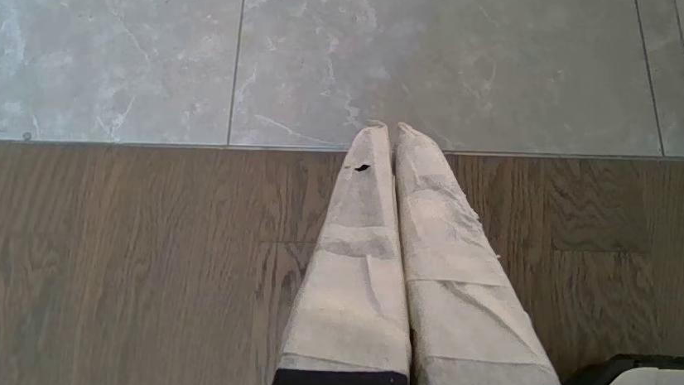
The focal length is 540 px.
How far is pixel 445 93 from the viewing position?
30.91 inches

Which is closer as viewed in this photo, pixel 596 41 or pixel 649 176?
pixel 649 176

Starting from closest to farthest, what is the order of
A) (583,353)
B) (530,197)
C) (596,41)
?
(583,353)
(530,197)
(596,41)

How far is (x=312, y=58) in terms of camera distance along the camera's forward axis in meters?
0.800

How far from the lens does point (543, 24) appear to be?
818mm

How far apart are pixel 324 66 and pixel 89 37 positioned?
360mm

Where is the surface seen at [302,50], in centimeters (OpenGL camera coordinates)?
(-6.0, 21.5, -80.4)

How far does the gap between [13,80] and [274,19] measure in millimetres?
395

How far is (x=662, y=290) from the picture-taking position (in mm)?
708

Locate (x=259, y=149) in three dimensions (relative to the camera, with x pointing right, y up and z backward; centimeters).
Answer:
(-11.6, 6.1, -75.5)

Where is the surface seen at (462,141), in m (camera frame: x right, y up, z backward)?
(0.171, 0.073, -0.763)

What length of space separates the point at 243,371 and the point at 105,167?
1.098 feet

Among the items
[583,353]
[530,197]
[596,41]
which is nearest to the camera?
[583,353]

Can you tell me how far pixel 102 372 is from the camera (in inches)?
26.03

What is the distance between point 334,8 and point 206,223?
0.385 meters

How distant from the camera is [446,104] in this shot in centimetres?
78.0

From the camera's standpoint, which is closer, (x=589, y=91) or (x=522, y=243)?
(x=522, y=243)

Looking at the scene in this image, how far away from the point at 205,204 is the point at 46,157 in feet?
0.774

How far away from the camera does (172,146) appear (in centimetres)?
75.1

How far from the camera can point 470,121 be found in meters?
0.772

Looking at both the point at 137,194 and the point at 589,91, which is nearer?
the point at 137,194

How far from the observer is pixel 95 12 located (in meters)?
0.815

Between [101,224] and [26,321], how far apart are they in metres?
0.147
